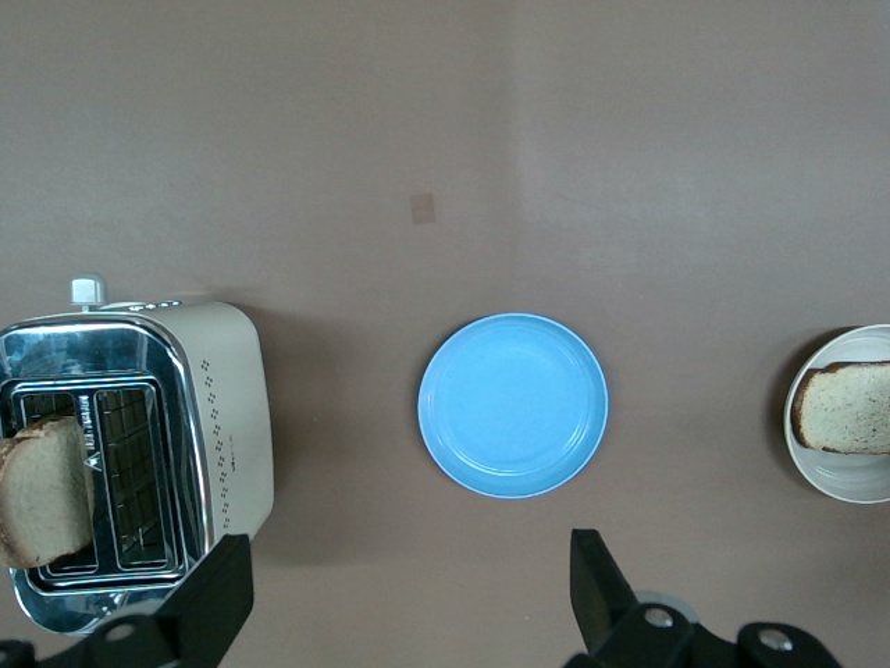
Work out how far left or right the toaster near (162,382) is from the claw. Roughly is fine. 198 mm left
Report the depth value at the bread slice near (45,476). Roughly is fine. 381 mm
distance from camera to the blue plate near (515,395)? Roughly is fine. 576 mm
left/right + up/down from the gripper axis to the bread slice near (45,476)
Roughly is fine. 278 mm left / 54 mm down
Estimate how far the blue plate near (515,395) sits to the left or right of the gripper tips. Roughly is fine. 80 mm right
